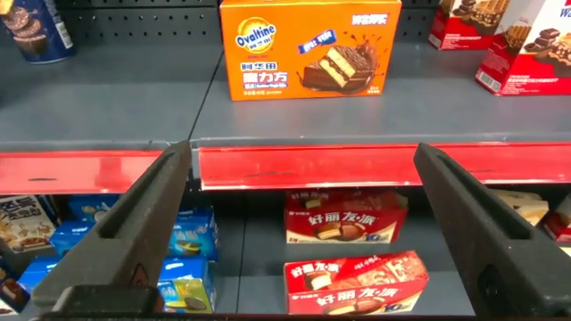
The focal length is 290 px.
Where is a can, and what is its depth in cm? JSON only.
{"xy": [34, 25], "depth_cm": 40.4}
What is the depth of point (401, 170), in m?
0.298
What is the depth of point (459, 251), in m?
0.093
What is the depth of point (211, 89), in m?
0.369
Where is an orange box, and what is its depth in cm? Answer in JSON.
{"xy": [308, 47], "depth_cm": 31.4}
